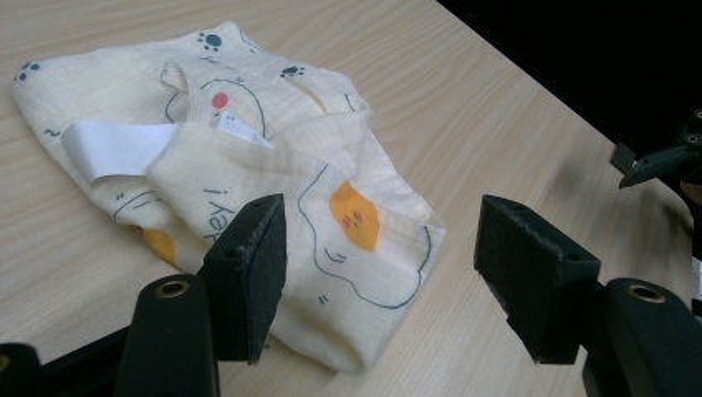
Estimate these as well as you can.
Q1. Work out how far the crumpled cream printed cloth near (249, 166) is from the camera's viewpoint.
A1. 16.5 centimeters

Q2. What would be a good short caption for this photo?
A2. Robot gripper over a printed cloth

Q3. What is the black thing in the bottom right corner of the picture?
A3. A gripper finger

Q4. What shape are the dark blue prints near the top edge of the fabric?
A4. They are shaped like animal paw prints.

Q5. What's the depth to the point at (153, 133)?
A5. 16.1 centimeters

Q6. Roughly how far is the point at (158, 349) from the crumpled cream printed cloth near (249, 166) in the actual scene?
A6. 12.0 centimeters

